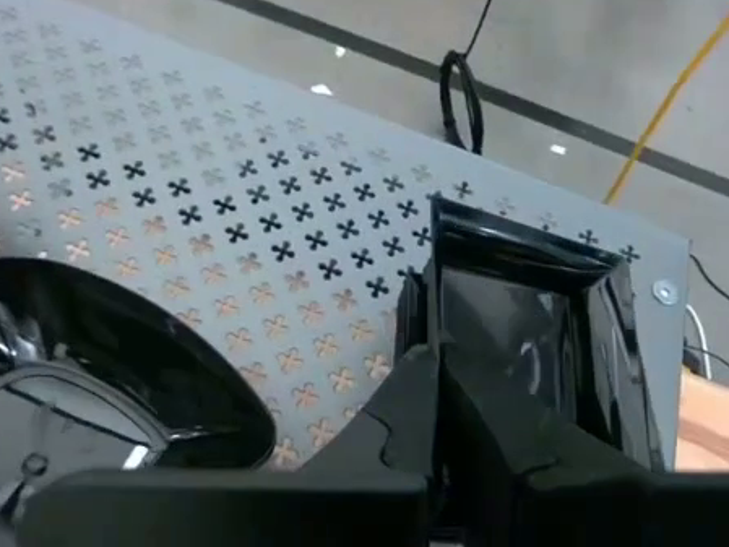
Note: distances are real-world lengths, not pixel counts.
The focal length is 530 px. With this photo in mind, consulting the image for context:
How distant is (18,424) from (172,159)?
0.092m

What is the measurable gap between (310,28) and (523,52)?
0.694 metres

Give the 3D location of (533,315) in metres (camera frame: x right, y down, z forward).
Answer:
(0.044, 0.011, 0.136)

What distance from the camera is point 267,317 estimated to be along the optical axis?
16.0 cm

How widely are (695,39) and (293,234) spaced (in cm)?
226.8

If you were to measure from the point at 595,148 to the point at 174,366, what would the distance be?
5.451 ft

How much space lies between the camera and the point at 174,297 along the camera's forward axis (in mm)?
159

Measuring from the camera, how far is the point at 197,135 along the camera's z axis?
184 mm

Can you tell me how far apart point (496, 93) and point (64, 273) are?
165.3 cm

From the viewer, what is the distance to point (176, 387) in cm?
12.9

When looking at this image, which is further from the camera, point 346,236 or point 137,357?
point 346,236

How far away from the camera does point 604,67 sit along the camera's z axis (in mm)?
1733

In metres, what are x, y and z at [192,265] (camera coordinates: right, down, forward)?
(-0.053, -0.003, 0.164)

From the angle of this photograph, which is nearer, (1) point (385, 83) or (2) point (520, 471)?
(2) point (520, 471)

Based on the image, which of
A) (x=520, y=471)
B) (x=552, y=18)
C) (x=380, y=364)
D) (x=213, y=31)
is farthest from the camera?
(x=552, y=18)

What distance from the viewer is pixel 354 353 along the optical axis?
159 millimetres

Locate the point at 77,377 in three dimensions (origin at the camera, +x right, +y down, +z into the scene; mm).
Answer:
(-70, 25, 130)

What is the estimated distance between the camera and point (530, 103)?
5.283ft

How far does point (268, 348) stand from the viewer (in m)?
0.156

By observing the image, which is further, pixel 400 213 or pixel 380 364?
pixel 400 213

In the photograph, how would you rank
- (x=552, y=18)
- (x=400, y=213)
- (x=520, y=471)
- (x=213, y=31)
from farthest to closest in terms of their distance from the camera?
1. (x=552, y=18)
2. (x=213, y=31)
3. (x=400, y=213)
4. (x=520, y=471)

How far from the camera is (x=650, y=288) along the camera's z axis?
18.2 centimetres

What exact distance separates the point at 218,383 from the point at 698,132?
196.6 centimetres
